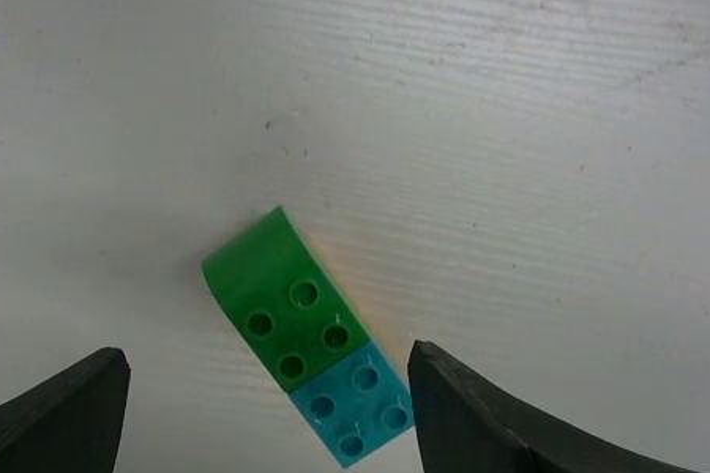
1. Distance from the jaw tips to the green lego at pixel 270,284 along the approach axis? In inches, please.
Still 1.4 inches.
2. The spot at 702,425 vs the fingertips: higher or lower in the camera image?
The spot at 702,425 is lower in the camera image.
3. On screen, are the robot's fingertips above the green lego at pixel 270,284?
No.
